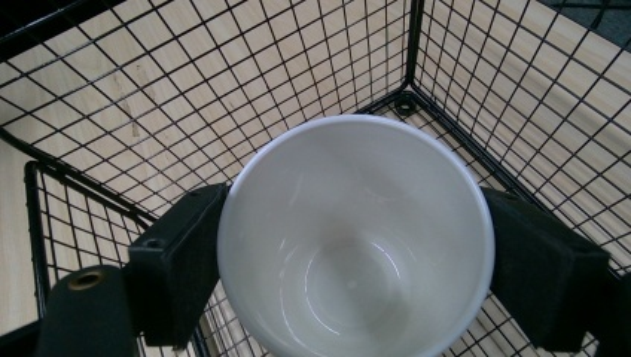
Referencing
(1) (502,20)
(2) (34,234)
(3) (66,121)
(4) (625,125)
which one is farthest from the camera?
(3) (66,121)

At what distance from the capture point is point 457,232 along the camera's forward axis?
0.291 ft

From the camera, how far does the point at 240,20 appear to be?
31.7 centimetres

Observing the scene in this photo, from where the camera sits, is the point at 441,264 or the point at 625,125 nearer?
the point at 441,264

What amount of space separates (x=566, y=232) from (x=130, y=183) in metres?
0.267

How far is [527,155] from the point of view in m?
0.201

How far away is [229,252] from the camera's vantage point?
0.082m

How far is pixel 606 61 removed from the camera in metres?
0.224

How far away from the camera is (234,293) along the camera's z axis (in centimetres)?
7.6

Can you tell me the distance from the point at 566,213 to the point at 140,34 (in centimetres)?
39.7

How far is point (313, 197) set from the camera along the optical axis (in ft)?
0.339

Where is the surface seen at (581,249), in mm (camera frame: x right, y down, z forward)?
(51, 13, 61)

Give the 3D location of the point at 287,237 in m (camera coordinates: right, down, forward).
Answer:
(-0.009, 0.020, 0.109)

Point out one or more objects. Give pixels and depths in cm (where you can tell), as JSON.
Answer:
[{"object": "cup", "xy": [356, 238], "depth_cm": 12.9}, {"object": "basket", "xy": [476, 82]}]

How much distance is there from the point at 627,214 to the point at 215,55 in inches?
12.67

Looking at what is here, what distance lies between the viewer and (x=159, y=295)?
2.45 inches

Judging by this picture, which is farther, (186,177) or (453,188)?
(186,177)

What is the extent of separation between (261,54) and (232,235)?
0.243 meters
